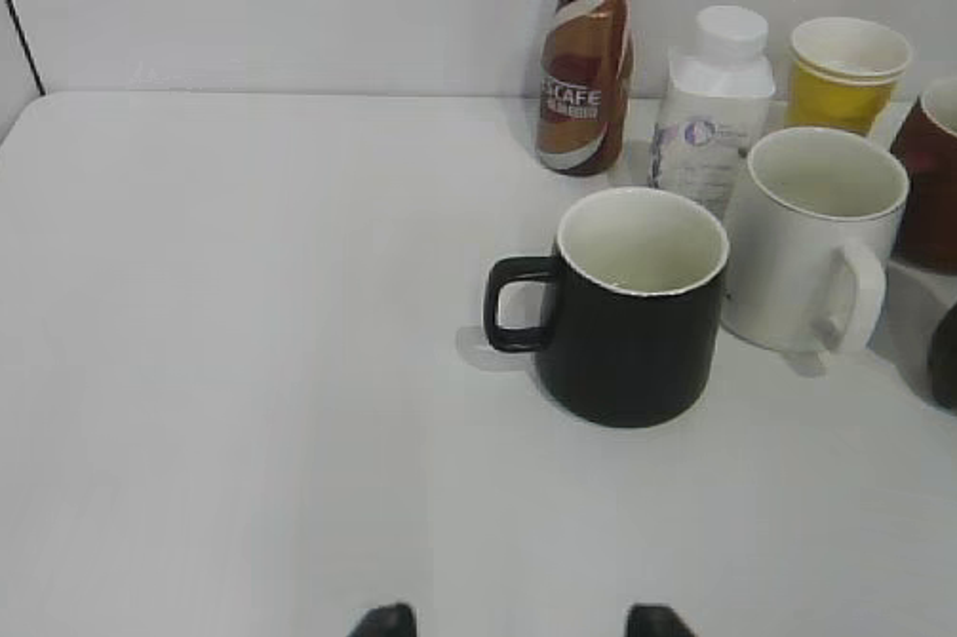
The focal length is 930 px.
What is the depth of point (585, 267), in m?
0.458
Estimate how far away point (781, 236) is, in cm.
46.1
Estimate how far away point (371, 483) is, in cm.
43.5
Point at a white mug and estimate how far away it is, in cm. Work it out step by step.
Pixel: (792, 289)
Edges: (783, 351), (834, 130)
Apparent span = sqrt((834 - 783)^2 + (351 - 130)^2) = 227 px
Real span: about 11.8 cm
Depth = focal length * real span / apparent span = 930 * 11.8 / 227 = 48.3 cm
